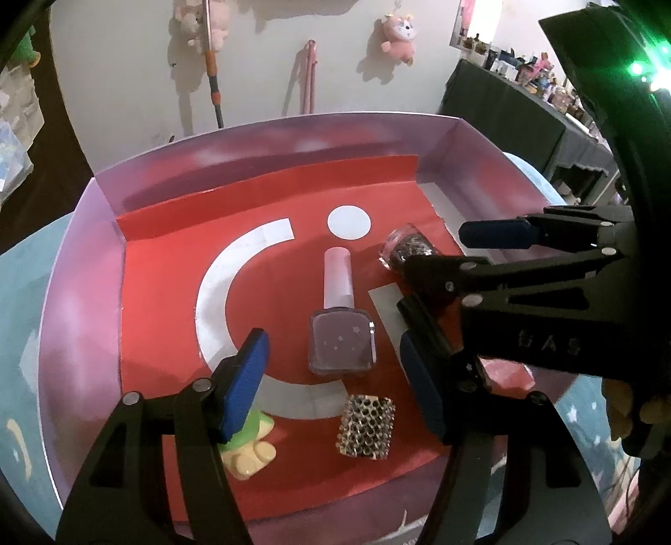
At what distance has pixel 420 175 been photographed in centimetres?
23.6

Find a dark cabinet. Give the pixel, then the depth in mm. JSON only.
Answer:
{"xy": [507, 112], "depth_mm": 781}

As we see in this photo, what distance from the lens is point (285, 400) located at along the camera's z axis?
0.12 m

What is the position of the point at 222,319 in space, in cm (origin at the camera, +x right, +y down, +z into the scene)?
(-6.7, 3.1, 14.4)

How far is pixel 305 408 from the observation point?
121mm

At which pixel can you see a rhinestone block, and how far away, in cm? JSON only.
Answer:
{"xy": [365, 427], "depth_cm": 9.8}

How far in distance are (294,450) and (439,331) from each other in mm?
101

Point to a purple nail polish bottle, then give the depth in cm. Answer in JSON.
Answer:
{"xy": [341, 323], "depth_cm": 13.0}

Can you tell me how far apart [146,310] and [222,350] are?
0.211 feet

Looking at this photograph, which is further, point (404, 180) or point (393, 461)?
point (404, 180)

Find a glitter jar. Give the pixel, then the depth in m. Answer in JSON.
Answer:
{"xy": [401, 247], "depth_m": 0.152}

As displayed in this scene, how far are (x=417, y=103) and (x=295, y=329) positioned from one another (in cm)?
139.1

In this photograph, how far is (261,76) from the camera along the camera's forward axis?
78.9 cm

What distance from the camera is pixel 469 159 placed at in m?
0.20

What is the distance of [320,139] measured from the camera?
0.17 metres

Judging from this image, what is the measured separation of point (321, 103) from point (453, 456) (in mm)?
1224

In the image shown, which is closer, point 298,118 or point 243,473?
point 243,473

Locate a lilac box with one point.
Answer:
(76, 268)

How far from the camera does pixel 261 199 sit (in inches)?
7.31

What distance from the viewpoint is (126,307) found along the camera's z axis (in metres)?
0.14

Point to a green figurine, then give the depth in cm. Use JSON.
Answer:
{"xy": [248, 444], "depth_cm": 8.3}

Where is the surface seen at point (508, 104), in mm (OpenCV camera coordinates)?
(756, -705, 755)

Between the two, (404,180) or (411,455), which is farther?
(404,180)
